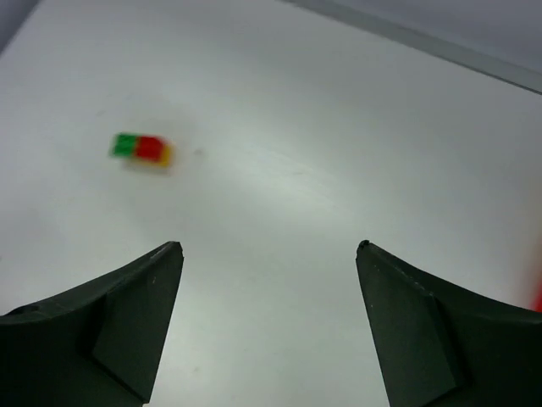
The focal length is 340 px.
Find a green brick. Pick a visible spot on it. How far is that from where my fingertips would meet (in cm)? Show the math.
Where the fingertips would meet: at (268, 249), depth ≈ 14.9 cm
Green brick: at (124, 146), depth ≈ 44.7 cm
Ahead = object depth − fingertip depth = 44.7 − 14.9 = 29.8 cm
Right of the fingertips ≈ -19.3 cm
Down from the fingertips ≈ -9.6 cm
Straight-line distance = √(ahead² + right² + down²) = √(29.8² + (-19.3)² + (-9.6)²) = 36.8 cm
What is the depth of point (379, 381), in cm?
34.2
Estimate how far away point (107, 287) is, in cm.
9.3
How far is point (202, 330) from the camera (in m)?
0.400
